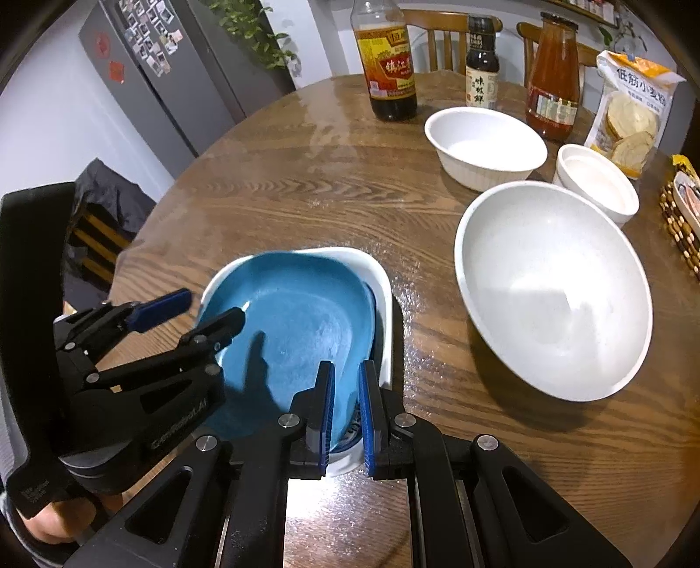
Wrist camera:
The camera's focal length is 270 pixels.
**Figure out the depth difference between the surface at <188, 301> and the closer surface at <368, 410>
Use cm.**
8.3 centimetres.

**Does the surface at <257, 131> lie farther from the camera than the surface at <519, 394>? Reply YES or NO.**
YES.

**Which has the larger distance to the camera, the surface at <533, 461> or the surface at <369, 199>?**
The surface at <369, 199>.

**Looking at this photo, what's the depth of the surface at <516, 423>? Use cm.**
12.9 centimetres.

